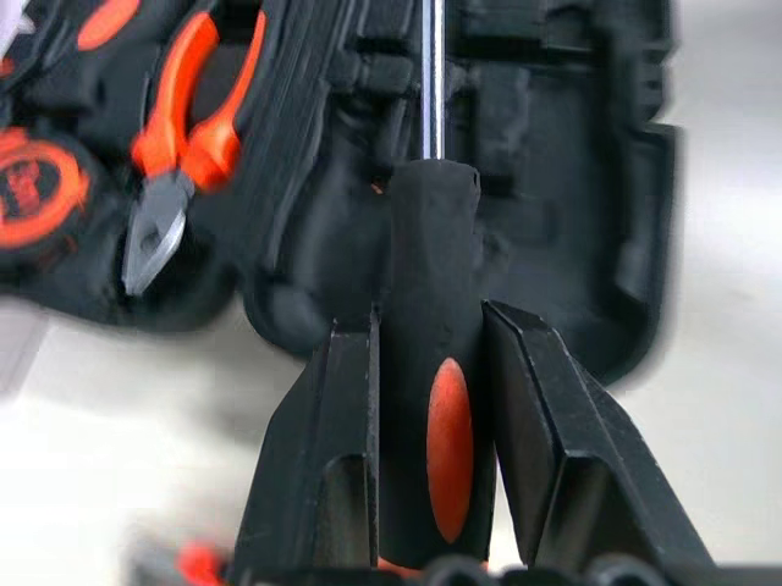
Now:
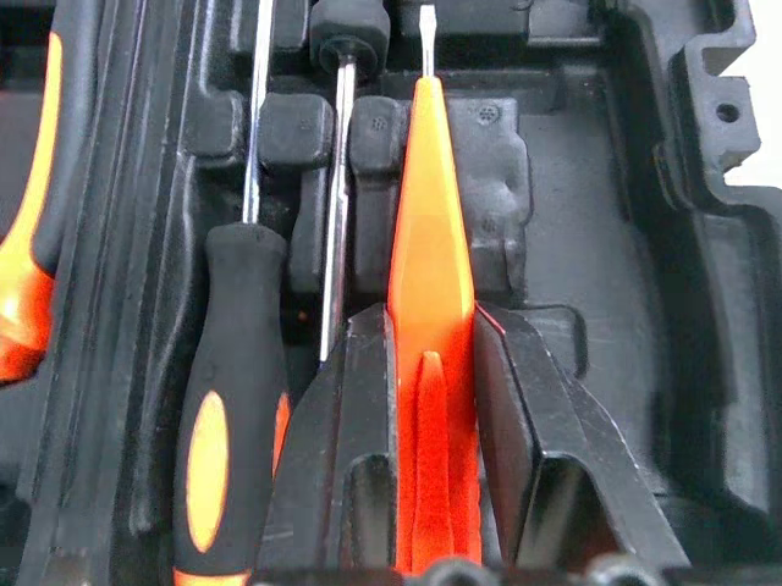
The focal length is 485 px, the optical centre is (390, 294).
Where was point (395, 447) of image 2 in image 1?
on the gripper
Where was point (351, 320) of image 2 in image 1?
on the gripper
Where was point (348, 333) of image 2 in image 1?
on the gripper
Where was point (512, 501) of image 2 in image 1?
on the gripper
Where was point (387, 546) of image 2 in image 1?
on the gripper
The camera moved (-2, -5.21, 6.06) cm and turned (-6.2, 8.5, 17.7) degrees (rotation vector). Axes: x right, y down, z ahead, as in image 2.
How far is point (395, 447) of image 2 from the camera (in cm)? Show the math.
Match in image 1: it moves with the camera, so can't triangulate
Estimated depth ≈ 6.1 cm
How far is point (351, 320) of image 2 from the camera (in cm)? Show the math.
Match in image 1: it moves with the camera, so can't triangulate
Estimated depth ≈ 9.1 cm
